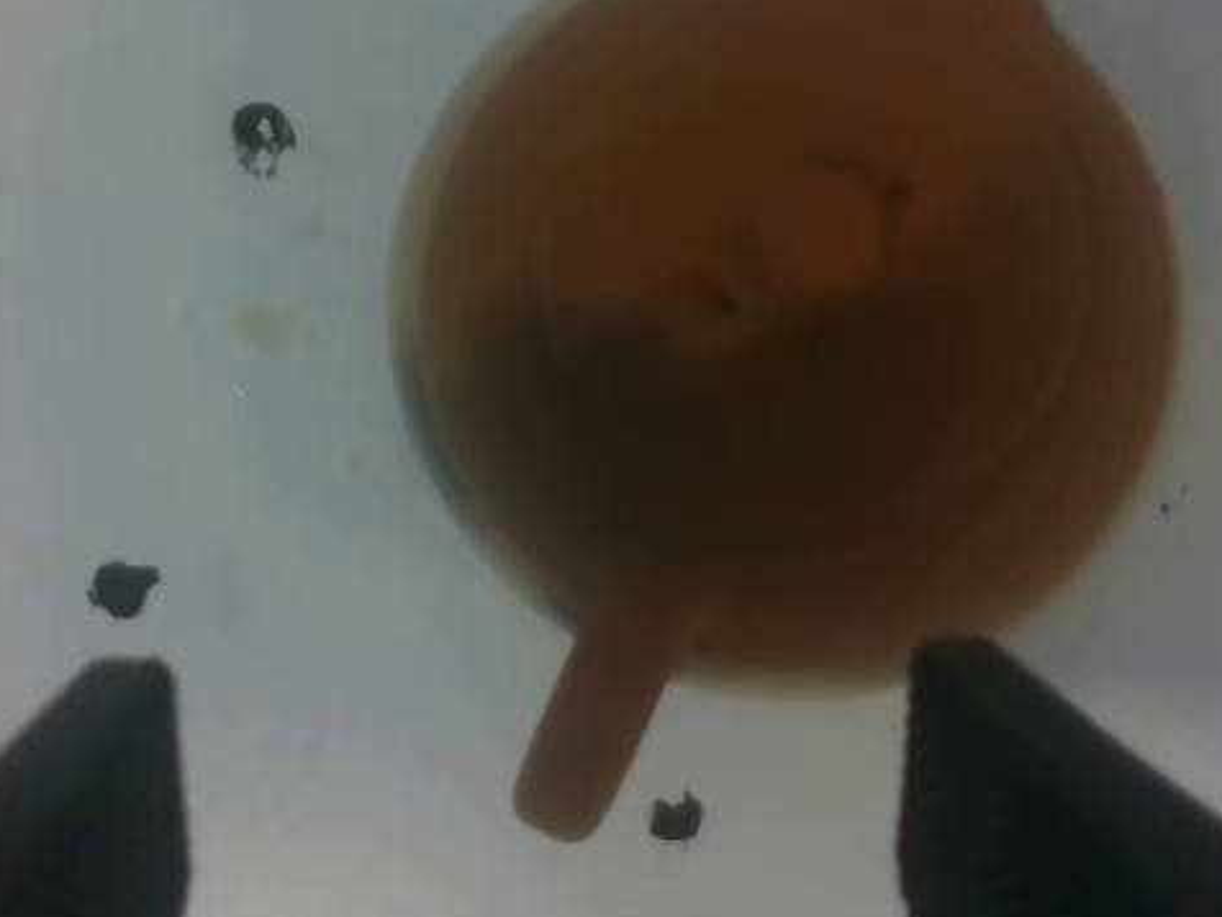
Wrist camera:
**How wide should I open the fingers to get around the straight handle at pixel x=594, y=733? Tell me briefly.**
The span of the straight handle at pixel x=594, y=733 from edge to edge is 1.1 centimeters.

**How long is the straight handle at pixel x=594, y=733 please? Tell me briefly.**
Lengthwise, the straight handle at pixel x=594, y=733 comes in at around 2.6 centimeters.

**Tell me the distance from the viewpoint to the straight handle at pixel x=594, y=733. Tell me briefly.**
From the lens, the straight handle at pixel x=594, y=733 is about 16.8 centimeters away.

